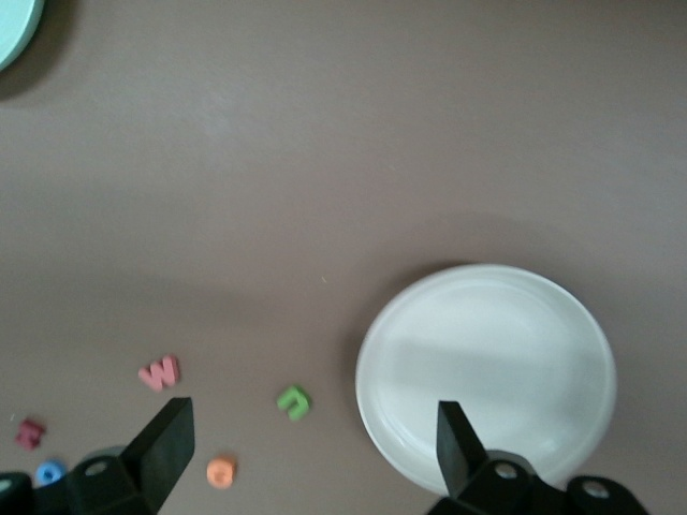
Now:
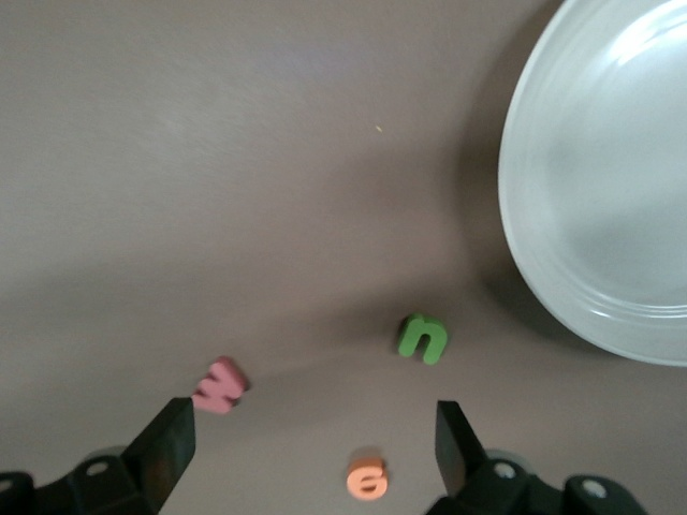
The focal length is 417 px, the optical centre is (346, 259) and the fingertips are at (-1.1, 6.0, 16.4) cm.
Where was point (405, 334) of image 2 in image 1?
[284, 395]
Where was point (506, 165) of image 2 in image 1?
[371, 345]
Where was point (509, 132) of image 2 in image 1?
[380, 324]
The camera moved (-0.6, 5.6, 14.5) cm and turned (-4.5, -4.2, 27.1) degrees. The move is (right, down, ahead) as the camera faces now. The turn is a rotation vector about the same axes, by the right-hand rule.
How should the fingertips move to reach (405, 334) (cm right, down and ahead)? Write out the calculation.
Match in image 1: (284, 395)
Lens distortion: small, but the point shifts too little to triangulate reliably
Depth ≈ 22.8 cm
Right of the camera = (x − centre x) × depth ÷ focal length = (405 − 346) × 22.8 ÷ 417 = 3.2 cm
Down from the camera = (y − centre y) × depth ÷ focal length = (334 − 259) × 22.8 ÷ 417 = 4.1 cm
From the fingertips = (right, down, depth) − fingertips = (3.2, 4.1, 22.8) − (-1.1, 6.0, 16.4) = (4.3, -1.9, 6.4) cm
Would the fingertips close on that exact spot? no
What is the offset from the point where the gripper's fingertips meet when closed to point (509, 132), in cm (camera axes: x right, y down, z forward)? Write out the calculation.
Match in image 1: (380, 324)
Lens distortion: small
Corrected for the turn = (380, 324) rotated by (4.5, 4.2, -27.1) degrees = (428, 263)
Shift in y = 263 − 132 = 131 px
Pixels from centre = 263 − 259 = 4 px
Depth = (focal length × move down − pixels from centre × move ahead) ÷ shift = (417 × 5.6 − 4 × 14.5) ÷ 131 = (2335.2 − 58) ÷ 131 = 2277.2 ÷ 131 = 17.4 cm
Right of the camera = (x − centre x) × depth ÷ focal length = (509 − 346) × 17.4 ÷ 417 = 6.8 cm
Down from the camera = (y − centre y) × depth ÷ focal length = (132 − 259) × 17.4 ÷ 417 = -5.3 cm
From the fingertips = (right, down, depth) − fingertips = (6.8, -5.3, 17.4) − (-1.1, 6.0, 16.4) = (7.9, -11.3, 1.0) cm
Would the fingertips close on that exact spot? no
